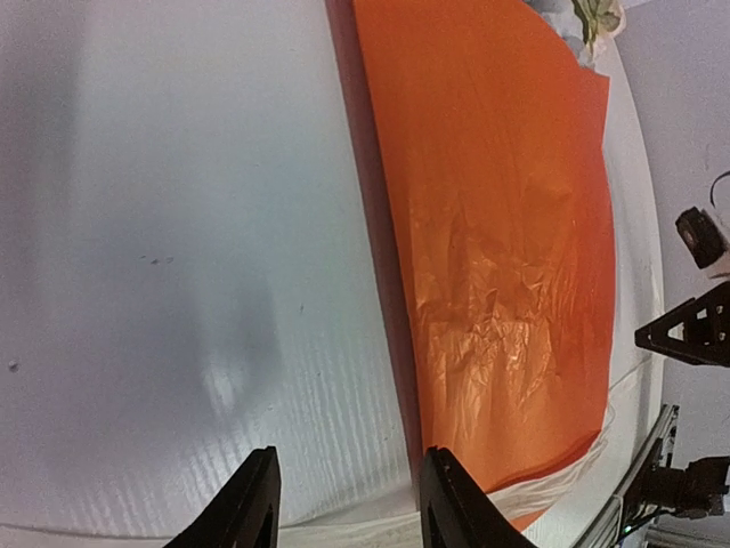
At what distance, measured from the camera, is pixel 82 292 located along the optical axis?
105 mm

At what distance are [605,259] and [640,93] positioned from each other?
53.9 centimetres

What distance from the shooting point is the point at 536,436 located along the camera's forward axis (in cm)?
18.6

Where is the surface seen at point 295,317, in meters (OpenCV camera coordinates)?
(-0.023, 0.020, 0.149)

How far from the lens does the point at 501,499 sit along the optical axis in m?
0.22

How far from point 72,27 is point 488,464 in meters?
0.27

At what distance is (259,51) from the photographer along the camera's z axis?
145mm

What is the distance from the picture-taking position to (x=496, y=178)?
0.17 m

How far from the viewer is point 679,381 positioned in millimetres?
519

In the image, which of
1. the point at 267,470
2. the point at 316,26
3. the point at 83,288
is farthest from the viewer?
the point at 316,26

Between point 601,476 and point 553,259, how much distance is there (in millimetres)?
355

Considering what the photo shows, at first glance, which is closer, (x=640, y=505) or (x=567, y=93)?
(x=567, y=93)

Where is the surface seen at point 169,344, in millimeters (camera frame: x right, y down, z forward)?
(-64, 26, 121)

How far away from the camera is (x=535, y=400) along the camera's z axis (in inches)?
7.14

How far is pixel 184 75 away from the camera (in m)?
0.13

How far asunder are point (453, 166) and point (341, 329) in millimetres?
85

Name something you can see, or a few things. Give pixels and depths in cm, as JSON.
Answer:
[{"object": "paper", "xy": [502, 228], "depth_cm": 16.8}]

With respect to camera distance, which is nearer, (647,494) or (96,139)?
(96,139)
